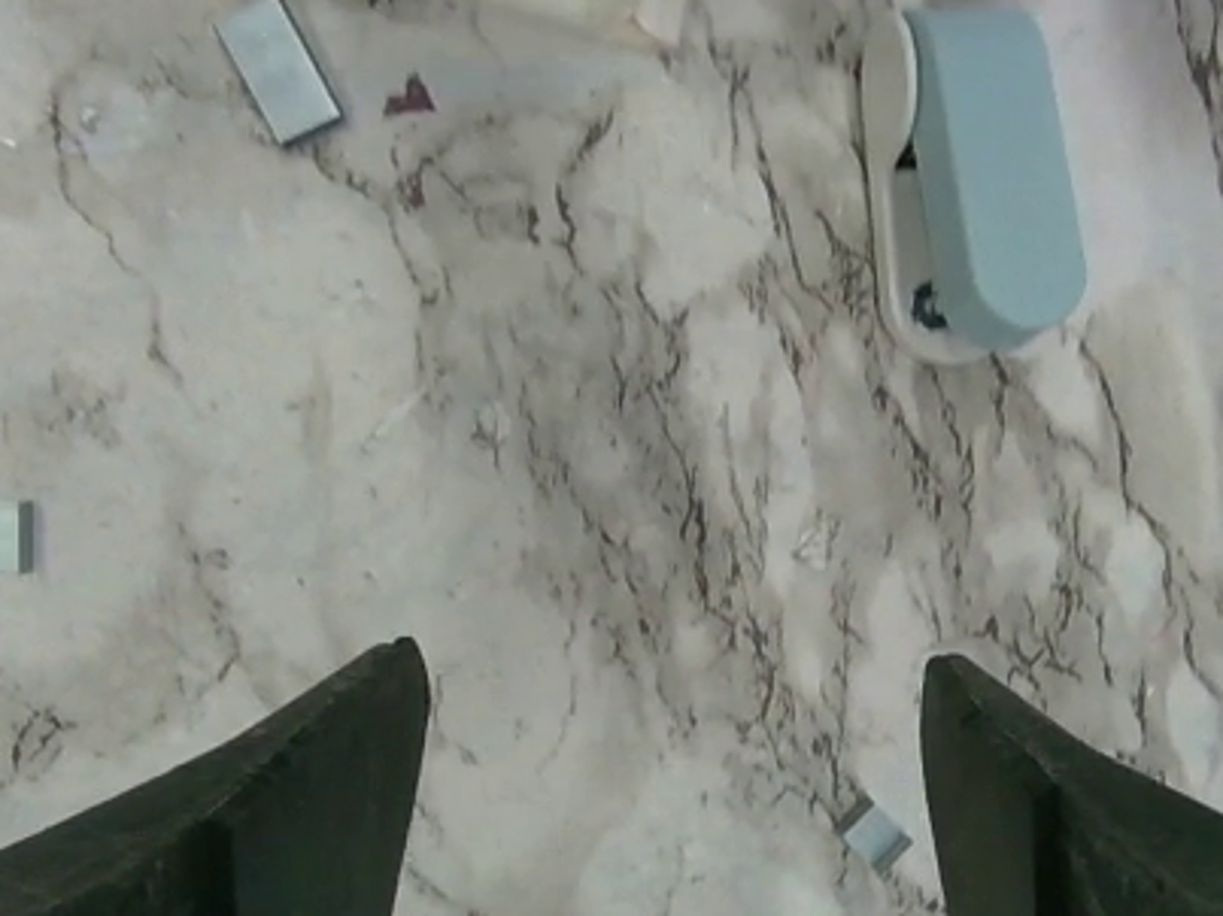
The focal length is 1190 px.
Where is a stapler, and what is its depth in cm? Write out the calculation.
Location: (969, 189)
Edges: (944, 11), (993, 353)
Size in pixels = √((993 − 944)² + (353 − 11)²) = 345 px
True size ≈ 6.1 cm
Depth = focal length × true size ÷ size in pixels = 1190 × 6.1 ÷ 345 = 21.0 cm
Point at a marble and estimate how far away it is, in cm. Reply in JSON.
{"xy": [517, 377], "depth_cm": 23.0}
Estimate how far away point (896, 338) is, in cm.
23.9
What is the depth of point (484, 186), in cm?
22.5
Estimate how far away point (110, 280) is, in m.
0.21
